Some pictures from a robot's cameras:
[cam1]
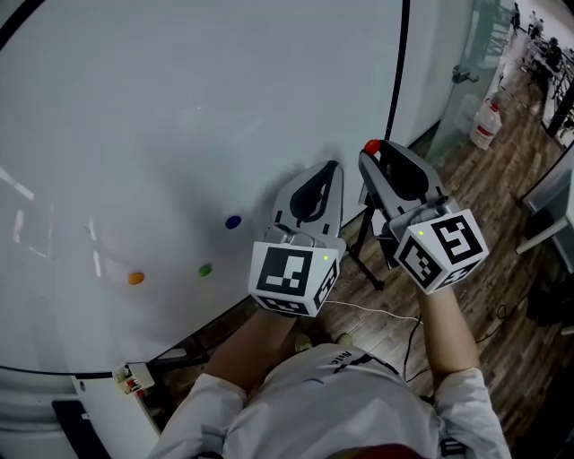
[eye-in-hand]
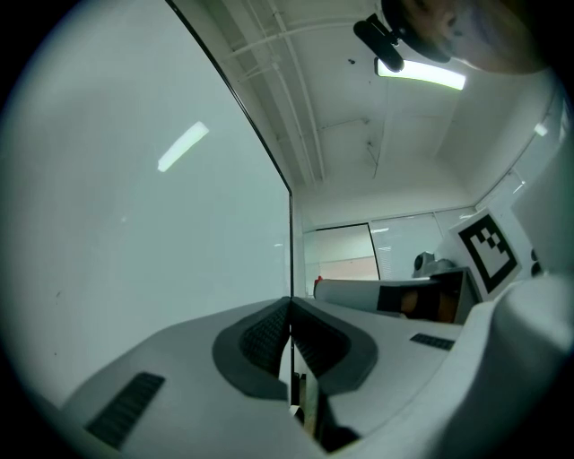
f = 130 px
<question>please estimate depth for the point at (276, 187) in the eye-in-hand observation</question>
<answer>About 0.35 m</answer>
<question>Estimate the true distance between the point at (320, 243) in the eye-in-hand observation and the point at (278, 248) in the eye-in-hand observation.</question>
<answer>About 2.04 m</answer>
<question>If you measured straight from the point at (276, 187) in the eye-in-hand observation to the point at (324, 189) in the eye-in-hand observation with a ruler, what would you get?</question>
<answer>About 2.39 m</answer>
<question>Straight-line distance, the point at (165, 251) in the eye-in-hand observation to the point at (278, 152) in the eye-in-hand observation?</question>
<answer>About 2.22 m</answer>
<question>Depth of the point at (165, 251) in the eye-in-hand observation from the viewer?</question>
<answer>About 0.08 m</answer>
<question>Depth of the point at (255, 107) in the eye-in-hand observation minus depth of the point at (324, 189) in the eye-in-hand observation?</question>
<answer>About -1.24 m</answer>
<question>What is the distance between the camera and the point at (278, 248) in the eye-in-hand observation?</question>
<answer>About 0.29 m</answer>
